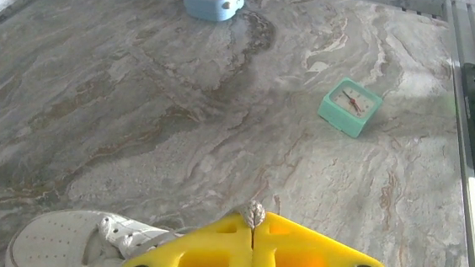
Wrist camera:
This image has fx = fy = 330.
Q1. To have a horizontal scan of the image reach the teal square clock before the white sneaker, should it begin at the left or right edge?
A1. right

Q2. Suppose a laser rangefinder on the camera measures both. Which reflection returns sooner, the white sneaker or the teal square clock?
A2. the white sneaker

Q3. Poking the teal square clock so it drifts away from the white sneaker: right or left side, as the camera sees it?
A3. left

Q4. If two balls were rolled at equal speed straight from the camera, one to the white sneaker and one to the teal square clock, which object would be hit later, the white sneaker or the teal square clock?
A4. the teal square clock

